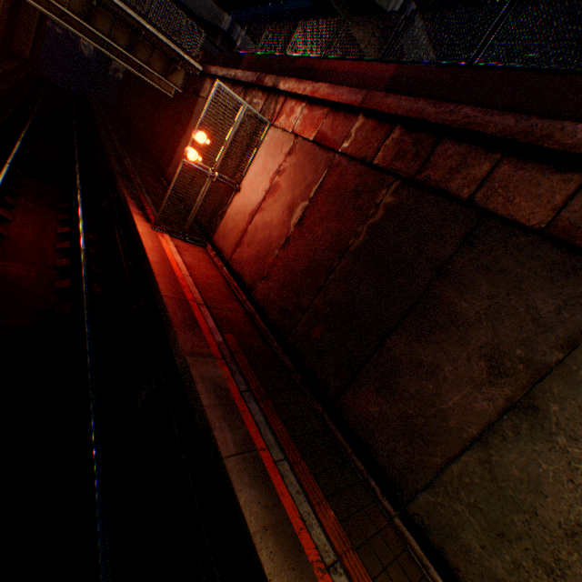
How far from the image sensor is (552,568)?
3.52 meters

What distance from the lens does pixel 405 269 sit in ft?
18.3

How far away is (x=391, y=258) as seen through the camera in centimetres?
582

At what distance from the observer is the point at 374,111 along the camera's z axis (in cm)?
667

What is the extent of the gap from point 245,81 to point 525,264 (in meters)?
12.0

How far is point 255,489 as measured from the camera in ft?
12.9

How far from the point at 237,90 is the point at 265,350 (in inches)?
443

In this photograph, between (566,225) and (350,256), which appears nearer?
(566,225)

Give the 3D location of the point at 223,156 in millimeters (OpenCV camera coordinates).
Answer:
(-2255, -4465, 9688)

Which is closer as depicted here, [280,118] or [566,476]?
[566,476]

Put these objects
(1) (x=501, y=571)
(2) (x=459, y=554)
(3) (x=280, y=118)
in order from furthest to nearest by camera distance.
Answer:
(3) (x=280, y=118)
(2) (x=459, y=554)
(1) (x=501, y=571)

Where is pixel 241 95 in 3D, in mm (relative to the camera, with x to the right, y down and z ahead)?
(-2025, -7970, 11891)

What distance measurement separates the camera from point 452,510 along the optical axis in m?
4.31

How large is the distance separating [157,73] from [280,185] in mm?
13398

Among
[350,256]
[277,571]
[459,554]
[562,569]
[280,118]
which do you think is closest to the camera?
[277,571]

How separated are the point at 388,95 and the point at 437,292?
15.0 feet

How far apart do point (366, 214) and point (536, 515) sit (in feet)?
18.2

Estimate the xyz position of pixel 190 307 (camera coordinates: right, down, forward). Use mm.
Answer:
(-2377, 398, 6883)

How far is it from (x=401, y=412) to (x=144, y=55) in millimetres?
20376

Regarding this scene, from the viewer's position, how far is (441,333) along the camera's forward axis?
492 cm

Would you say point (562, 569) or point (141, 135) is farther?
point (141, 135)

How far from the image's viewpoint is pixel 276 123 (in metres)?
9.65

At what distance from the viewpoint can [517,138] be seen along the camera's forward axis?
451 cm
